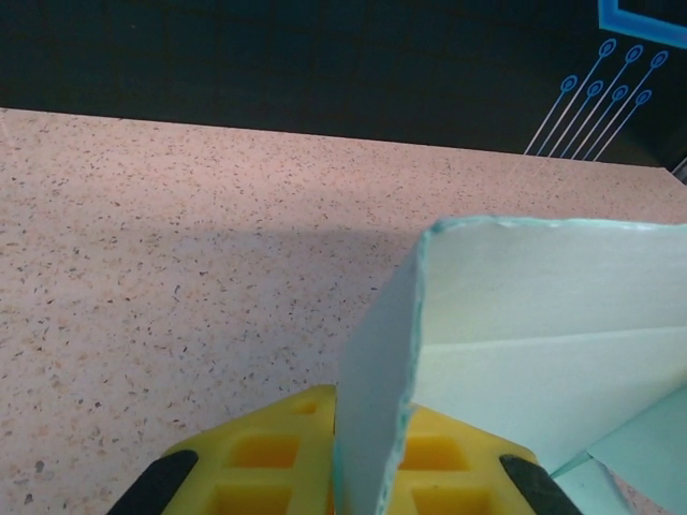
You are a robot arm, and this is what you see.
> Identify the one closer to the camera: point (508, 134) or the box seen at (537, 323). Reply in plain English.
The nearer to the camera, of point (508, 134) and the box seen at (537, 323), is the box seen at (537, 323).
